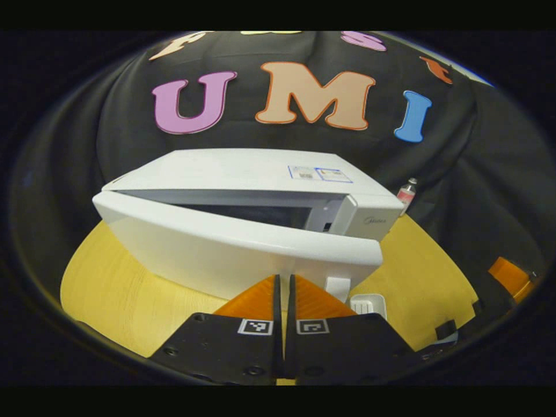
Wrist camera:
Estimate depth: pixel (343, 144).
21.9 inches
How much distance separates the camera from pixel (261, 249)?
5.0 inches
I want to know how far the microwave oven at (240, 231) is from the camera.
5.2 inches
